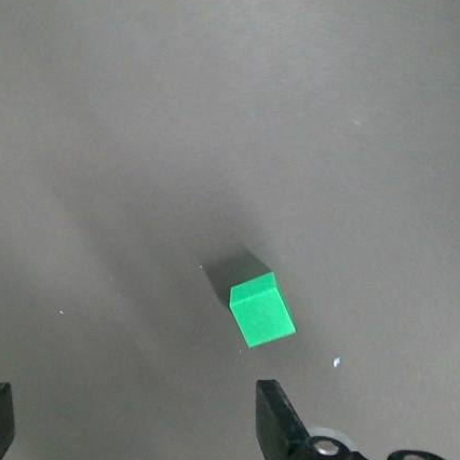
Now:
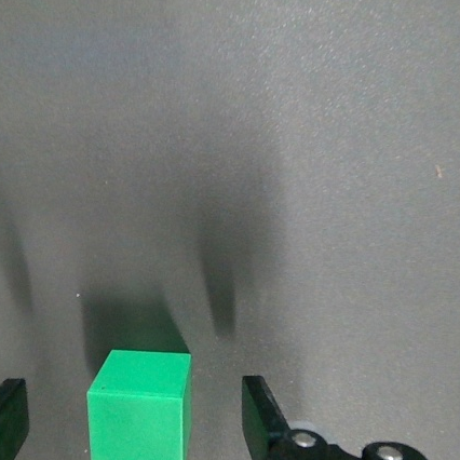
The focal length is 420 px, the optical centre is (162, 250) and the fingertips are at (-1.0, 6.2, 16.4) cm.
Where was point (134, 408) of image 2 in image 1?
[256, 303]
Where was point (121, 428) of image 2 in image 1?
[252, 313]
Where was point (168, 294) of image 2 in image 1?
[246, 245]
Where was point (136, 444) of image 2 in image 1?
[264, 320]
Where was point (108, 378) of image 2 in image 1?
[235, 295]
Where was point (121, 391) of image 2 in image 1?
[245, 296]
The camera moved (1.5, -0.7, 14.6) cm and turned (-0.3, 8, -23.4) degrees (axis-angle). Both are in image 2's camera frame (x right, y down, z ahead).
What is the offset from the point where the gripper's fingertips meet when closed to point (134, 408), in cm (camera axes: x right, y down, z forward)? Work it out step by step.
In image 1: (256, 303)
Lens distortion: small
Corrected for the turn = (256, 303) rotated by (0.3, -8, 23.4) degrees = (170, 321)
Parallax in y = 321 - 408 = -87 px
Pixels from centre = 321 - 250 = 71 px
Depth = (focal length · move down - pixels from centre · move ahead) / parallax = (420 · (-0.7) - 71 · 14.6) / (-87) = (-294 - 1036.6) / (-87) = -1330.6 / (-87) = 15.3 cm
Right of the camera = (x - centre x) · depth / focal length = (134 - 162) · 15.3 / 420 = -1.0 cm
Down from the camera = (y - centre y) · depth / focal length = (408 - 250) · 15.3 / 420 = 5.8 cm
Offset = (right, down, depth) - fingertips = (-1.0, 5.8, 15.3) - (-1.0, 6.2, 16.4) = (0.0, -0.4, -1.1) cm
Between the fingers? yes
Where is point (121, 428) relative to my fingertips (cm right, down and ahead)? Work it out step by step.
In image 1: (252, 313)
Lens distortion: small
Corrected for the turn = (252, 313) rotated by (0.3, -8, 23.4) degrees = (162, 328)
Parallax in y = 328 - 428 = -100 px
Pixels from centre = 328 - 250 = 78 px
Depth = (focal length · move down - pixels from centre · move ahead) / parallax = (420 · (-0.7) - 78 · 14.6) / (-100) = (-294 - 1138.8) / (-100) = -1432.8 / (-100) = 14.3 cm
Right of the camera = (x - centre x) · depth / focal length = (121 - 162) · 14.3 / 420 = -1.4 cm
Down from the camera = (y - centre y) · depth / focal length = (428 - 250) · 14.3 / 420 = 6.1 cm
Offset = (right, down, depth) - fingertips = (-1.4, 6.1, 14.3) - (-1.0, 6.2, 16.4) = (-0.4, -0.1, -2.1) cm
Between the fingers? yes
